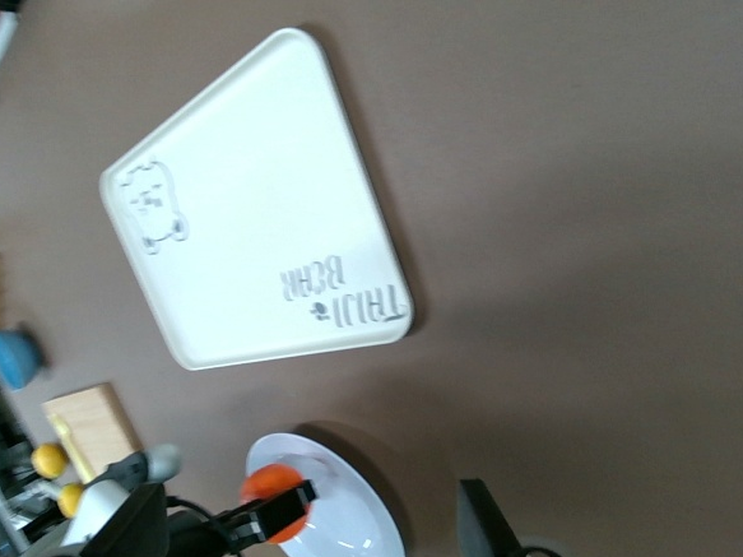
What's the lateral misalignment of the white plate at pixel (242,207) relative to the jaws?
Answer:
left 8.8 cm
Would the white plate at pixel (242,207) remain out ahead of the end effector after it moves 57 cm forward? (Y/N)
Answer:
N
